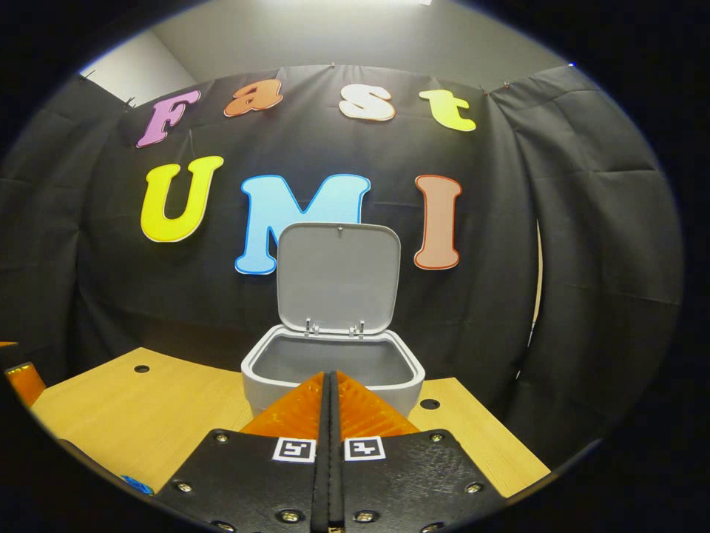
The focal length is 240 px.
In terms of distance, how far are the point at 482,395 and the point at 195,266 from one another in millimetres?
1076

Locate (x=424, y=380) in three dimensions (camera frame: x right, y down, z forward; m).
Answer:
(0.249, 0.434, 0.691)

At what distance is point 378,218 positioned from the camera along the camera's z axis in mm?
604

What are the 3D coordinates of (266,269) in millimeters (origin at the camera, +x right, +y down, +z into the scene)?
(-226, 9, 573)

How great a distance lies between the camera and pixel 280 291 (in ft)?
1.206

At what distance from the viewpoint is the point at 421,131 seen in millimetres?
622

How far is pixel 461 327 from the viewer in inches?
27.24

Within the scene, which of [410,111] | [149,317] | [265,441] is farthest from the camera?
[410,111]

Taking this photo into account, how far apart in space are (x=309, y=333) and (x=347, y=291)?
0.352ft

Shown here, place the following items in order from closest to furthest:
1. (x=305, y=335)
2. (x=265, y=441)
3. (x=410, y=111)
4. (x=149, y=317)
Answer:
(x=265, y=441) < (x=305, y=335) < (x=149, y=317) < (x=410, y=111)

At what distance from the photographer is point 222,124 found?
558mm

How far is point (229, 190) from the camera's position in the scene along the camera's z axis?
0.561m

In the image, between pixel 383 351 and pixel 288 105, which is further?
pixel 288 105

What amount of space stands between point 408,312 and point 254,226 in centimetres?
50.5

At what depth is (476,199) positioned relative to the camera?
2.133ft

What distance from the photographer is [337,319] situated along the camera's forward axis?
1.270ft

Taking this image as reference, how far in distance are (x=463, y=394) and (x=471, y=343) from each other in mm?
192

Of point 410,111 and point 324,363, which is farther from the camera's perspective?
point 410,111

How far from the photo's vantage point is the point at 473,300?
68.3cm

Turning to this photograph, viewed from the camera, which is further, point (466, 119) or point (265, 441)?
point (466, 119)

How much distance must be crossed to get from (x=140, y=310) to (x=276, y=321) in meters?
0.508

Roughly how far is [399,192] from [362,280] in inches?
14.43

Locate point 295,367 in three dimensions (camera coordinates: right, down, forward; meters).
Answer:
(-0.104, 0.208, 0.381)
